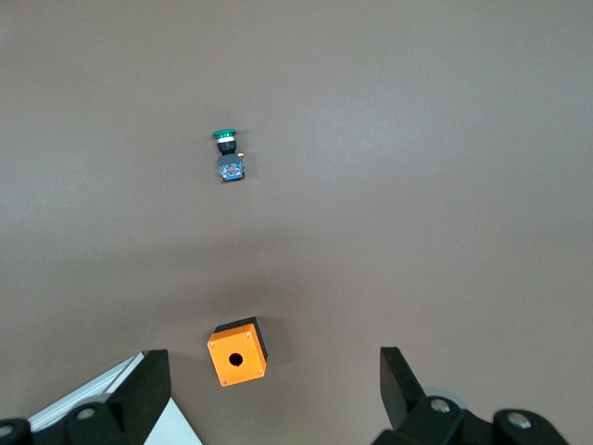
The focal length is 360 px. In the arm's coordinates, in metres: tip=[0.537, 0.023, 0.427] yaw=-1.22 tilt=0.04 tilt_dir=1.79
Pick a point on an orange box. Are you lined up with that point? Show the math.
Orange box: at (235, 343)
Going straight down, the gripper lands at: (299, 230)
Gap right in the picture ≈ -0.100 m
Gap up in the picture ≈ -0.168 m
Picture right, in the arm's axes = (cos(yaw), sin(yaw)) = (cos(-1.22), sin(-1.22)) = (0.344, -0.939)
Picture up, in the arm's axes = (-sin(yaw), cos(yaw)) = (0.939, 0.344)
Move = gap right × picture right + gap up × picture up = -0.100 × (0.344, -0.939) + (-0.168) × (0.939, 0.344) = (-0.192, 0.036) m
New position = tip + move = (0.537, 0.023) + (-0.192, 0.036) = (0.345, 0.059) m
Distance to move = √((-0.192)² + 0.036²) = 0.195 m
Lined up (within 0.02 m)? 0.195 ≥ 0.02, so no
